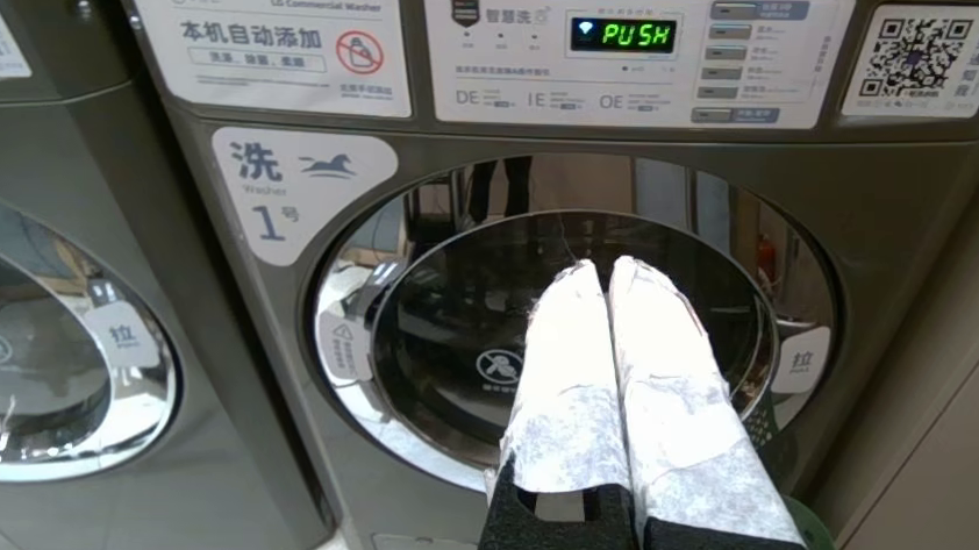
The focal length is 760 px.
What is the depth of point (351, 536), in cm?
115.1
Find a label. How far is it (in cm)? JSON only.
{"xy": [274, 41], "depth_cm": 52.6}
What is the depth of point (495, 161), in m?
0.594
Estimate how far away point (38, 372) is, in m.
0.851
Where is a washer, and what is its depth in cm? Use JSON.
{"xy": [42, 421], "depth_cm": 91.8}
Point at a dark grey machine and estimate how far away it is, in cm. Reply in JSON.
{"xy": [600, 87], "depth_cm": 53.8}
